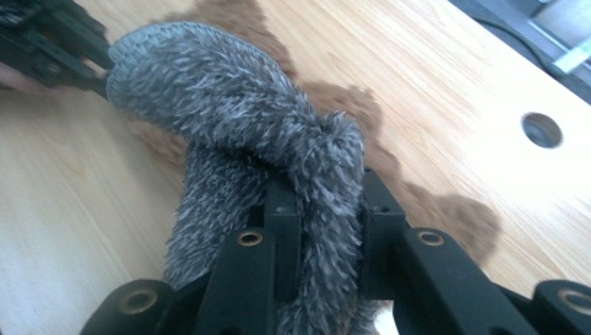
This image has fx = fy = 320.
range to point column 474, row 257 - 28.9 cm
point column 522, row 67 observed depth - 40.4 cm
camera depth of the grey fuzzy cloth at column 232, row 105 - 9.5 cm
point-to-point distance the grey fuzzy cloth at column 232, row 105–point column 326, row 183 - 3.7 cm
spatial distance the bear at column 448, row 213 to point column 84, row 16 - 36.4 cm
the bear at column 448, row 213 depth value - 30.5 cm
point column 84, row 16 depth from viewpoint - 25.2 cm
